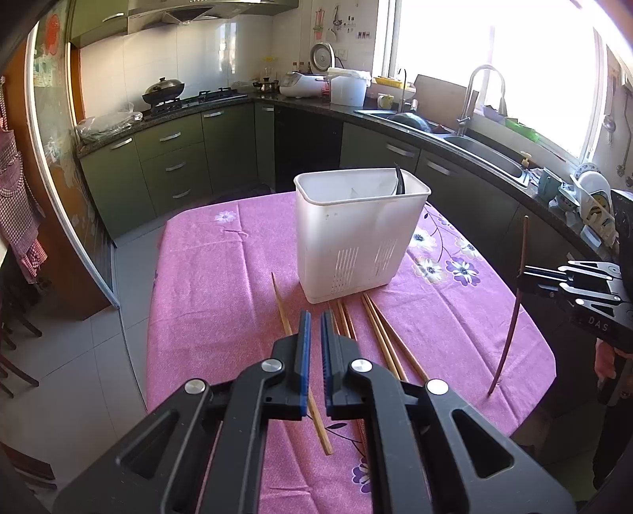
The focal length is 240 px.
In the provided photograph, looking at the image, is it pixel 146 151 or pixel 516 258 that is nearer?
pixel 516 258

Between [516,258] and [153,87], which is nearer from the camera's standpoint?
[516,258]

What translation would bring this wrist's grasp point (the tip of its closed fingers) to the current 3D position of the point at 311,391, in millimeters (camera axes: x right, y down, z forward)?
(-2, 109, 106)

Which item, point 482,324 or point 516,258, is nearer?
point 482,324

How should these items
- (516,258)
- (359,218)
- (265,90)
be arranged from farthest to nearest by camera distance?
(265,90)
(516,258)
(359,218)

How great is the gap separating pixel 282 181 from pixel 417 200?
4.990 ft

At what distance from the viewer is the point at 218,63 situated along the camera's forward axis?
4.776 ft

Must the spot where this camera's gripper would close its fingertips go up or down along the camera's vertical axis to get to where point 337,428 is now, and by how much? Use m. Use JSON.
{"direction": "down", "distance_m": 0.140}

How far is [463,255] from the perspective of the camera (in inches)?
16.16

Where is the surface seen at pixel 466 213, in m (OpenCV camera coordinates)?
(0.532, -0.161, 0.724)

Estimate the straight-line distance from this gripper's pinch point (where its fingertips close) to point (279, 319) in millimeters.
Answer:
180

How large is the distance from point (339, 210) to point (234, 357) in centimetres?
20.1

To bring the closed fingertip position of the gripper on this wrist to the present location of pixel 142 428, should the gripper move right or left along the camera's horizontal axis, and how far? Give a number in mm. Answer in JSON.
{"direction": "left", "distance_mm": 49}

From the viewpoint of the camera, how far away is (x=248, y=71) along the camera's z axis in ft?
5.47

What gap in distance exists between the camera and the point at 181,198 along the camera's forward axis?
156.6cm

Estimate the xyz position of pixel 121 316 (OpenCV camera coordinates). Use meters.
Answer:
(-1.065, 0.319, 1.006)

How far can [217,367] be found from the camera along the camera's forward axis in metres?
0.25

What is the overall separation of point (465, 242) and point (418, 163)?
484 millimetres

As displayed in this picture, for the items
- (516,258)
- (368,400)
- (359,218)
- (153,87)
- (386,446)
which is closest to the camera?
(386,446)

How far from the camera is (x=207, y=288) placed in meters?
0.33

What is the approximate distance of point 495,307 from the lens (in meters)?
0.32

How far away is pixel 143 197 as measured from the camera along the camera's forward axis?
1.34 m

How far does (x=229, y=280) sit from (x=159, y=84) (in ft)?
5.44

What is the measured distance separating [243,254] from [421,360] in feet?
1.00

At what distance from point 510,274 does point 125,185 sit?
2080mm

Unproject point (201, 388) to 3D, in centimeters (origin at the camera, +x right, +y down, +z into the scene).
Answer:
(-3.6, 4.2, 6.5)

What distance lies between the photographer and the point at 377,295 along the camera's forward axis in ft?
1.10
